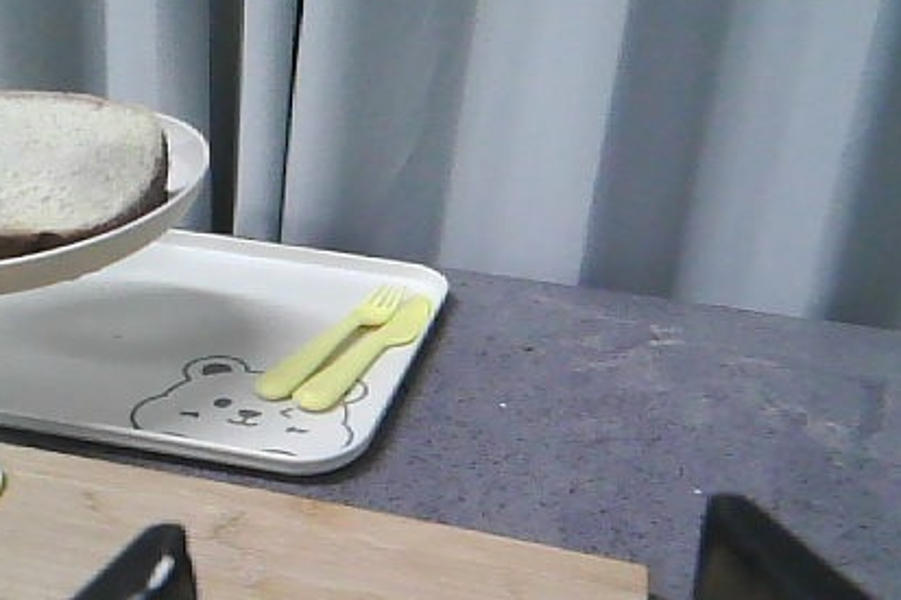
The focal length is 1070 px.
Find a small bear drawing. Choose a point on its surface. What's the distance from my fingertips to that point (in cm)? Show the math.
Where the fingertips would meet: pixel (461, 590), depth ~ 11.7 cm
Small bear drawing: pixel (210, 406), depth ~ 56.1 cm
Ahead = object depth - fingertip depth = 56.1 - 11.7 = 44.4 cm
Right of the fingertips ~ -12.0 cm
Down from the fingertips ~ 2.6 cm
Distance = sqrt(ahead**2 + right**2 + down**2) = sqrt(44.4**2 + (-12.0)**2 + 2.6**2) = 46.1 cm
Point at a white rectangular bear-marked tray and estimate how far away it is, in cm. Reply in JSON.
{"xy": [138, 354], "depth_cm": 61.0}
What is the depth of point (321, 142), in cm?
76.2
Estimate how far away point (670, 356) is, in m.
0.667
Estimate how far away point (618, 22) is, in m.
0.689
